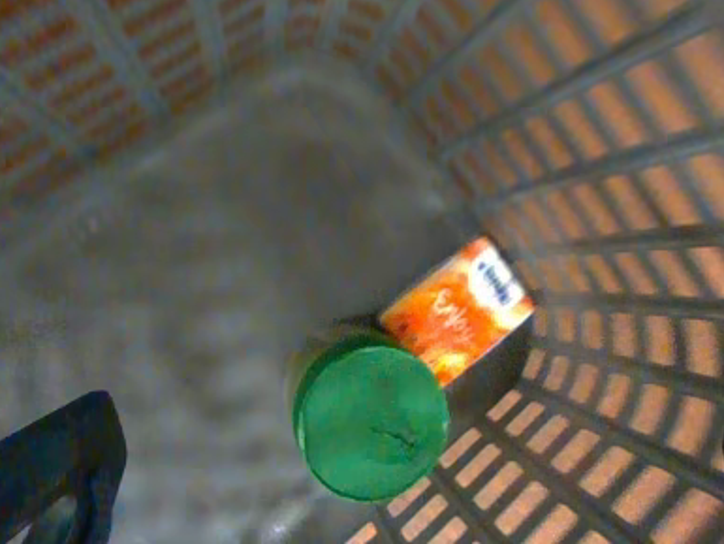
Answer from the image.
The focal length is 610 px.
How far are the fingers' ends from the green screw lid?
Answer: 0.174 meters
